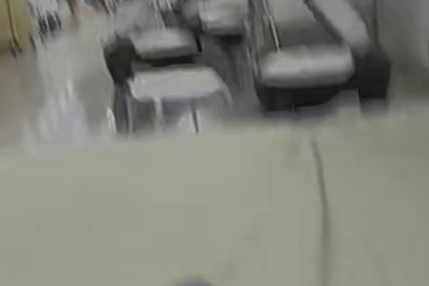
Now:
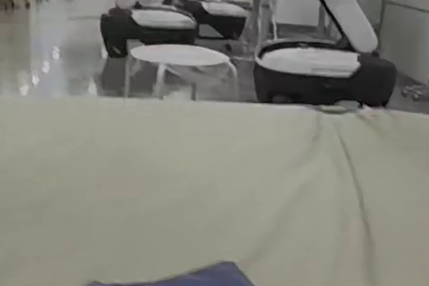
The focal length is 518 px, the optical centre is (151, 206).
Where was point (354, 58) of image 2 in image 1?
[346, 53]
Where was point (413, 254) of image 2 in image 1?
[367, 250]
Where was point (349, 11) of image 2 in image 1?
[334, 6]
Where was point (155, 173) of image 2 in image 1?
[145, 208]
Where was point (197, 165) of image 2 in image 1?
[182, 195]
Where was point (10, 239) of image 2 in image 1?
[26, 284]
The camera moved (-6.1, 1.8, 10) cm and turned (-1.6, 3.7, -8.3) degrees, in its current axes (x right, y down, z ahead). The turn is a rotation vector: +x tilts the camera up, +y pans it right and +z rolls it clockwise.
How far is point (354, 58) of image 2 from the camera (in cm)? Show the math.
Same point in image 1: (346, 53)
Lens distortion: too large to triangulate
Depth: about 235.4 cm
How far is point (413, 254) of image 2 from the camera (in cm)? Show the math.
Same point in image 1: (367, 250)
Lens distortion: too large to triangulate
Depth: about 47.8 cm
